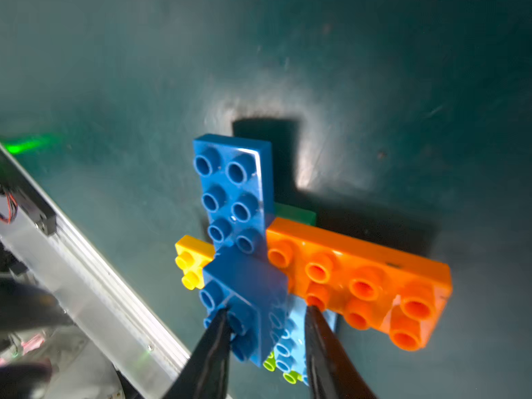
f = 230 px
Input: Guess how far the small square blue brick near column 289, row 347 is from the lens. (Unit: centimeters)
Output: 11.8 centimeters
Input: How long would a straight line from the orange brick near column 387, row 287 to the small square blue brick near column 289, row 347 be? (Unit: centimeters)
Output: 6.5 centimeters
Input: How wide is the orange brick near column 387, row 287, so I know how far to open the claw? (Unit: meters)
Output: 0.028 meters
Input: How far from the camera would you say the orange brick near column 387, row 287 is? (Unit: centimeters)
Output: 7.9 centimeters
